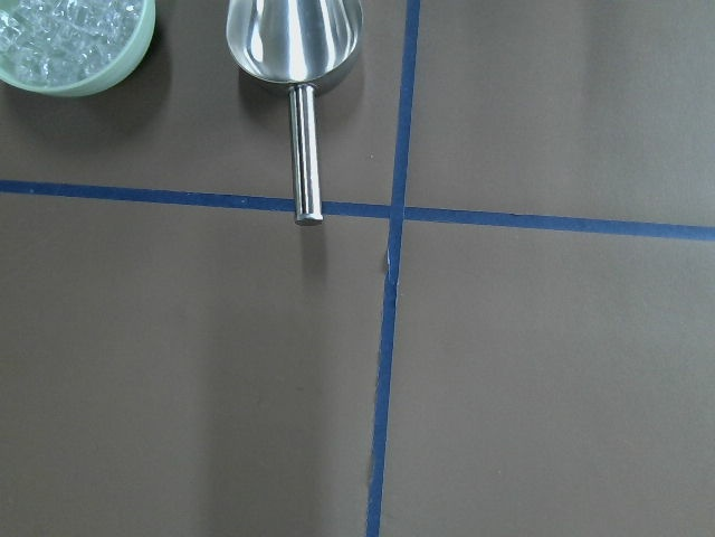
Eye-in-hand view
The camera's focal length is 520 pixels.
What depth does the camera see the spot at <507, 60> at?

39.0 centimetres.

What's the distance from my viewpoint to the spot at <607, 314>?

Looks like 37.8 centimetres.

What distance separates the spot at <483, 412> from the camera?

Depth: 38.0 centimetres.

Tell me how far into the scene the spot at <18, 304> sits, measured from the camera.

The camera is 40.1 centimetres from the spot at <18, 304>.

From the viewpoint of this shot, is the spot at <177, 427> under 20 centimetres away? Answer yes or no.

No

